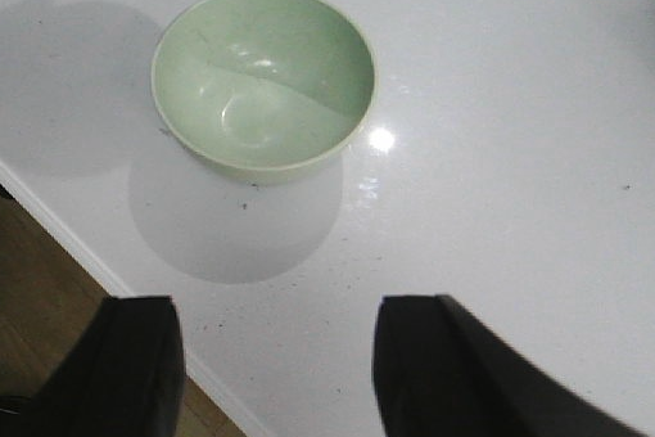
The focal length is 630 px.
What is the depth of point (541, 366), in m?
0.353
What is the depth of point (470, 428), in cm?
8.1
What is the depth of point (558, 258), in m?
0.383
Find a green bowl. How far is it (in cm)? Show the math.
Location: (262, 72)
Edge pixels: (183, 13), (342, 146)
Size in the image = sqrt((342 - 183)^2 + (146 - 13)^2) = 207 px
Actual size ≈ 12.4 cm
Depth = focal length * actual size / size in the image = 630 * 12.4 / 207 = 37.7 cm
